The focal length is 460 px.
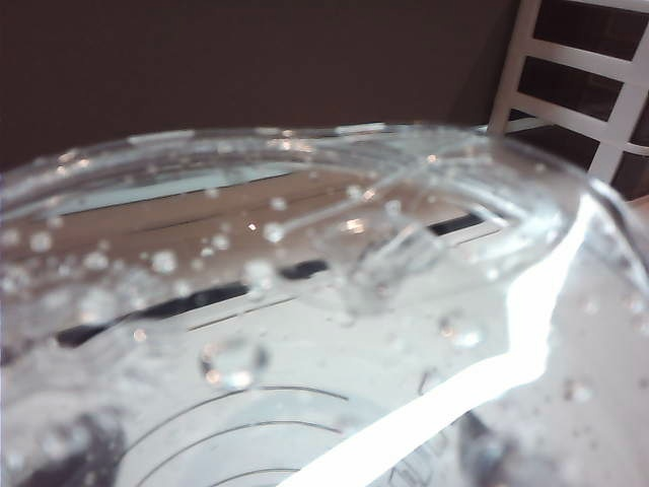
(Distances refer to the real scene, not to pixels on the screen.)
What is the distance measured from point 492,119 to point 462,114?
39mm

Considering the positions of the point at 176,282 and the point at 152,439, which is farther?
the point at 176,282

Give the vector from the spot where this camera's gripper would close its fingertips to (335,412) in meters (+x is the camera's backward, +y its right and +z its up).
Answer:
(-0.146, 0.010, -0.050)

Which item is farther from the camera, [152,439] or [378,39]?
[378,39]

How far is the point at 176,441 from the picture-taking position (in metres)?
0.220

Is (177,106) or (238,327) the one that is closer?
(238,327)

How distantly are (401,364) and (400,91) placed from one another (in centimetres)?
25.6

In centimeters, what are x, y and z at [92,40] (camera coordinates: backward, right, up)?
(-28.0, -14.6, 12.4)

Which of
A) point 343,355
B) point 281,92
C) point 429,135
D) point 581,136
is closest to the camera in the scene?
point 343,355

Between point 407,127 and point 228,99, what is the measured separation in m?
0.180

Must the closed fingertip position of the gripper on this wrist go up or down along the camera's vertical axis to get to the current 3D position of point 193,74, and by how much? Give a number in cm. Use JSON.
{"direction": "up", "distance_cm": 15.6}

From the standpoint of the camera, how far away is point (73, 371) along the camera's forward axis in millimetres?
245

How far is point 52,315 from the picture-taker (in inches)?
10.88

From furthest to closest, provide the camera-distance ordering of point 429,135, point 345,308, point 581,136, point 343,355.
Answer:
point 429,135
point 581,136
point 345,308
point 343,355

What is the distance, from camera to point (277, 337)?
0.896 ft

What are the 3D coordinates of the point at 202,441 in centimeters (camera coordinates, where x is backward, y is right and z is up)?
(-22.1, -6.3, -9.4)

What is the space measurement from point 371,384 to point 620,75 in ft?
1.045

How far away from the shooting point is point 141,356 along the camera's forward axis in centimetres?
25.4

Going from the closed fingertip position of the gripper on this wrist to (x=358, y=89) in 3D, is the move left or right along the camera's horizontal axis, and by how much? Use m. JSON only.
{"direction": "right", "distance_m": 0.031}

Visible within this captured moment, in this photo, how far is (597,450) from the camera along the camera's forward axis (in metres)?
0.236

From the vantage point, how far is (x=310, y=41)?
1.143 feet

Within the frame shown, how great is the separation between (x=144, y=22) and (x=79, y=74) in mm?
52

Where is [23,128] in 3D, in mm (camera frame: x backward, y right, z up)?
(-289, -194, 73)

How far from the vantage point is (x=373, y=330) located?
28.9 cm

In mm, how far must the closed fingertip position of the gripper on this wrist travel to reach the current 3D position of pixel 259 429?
147

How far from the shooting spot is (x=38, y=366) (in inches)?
9.63

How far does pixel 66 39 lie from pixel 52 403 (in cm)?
20.6
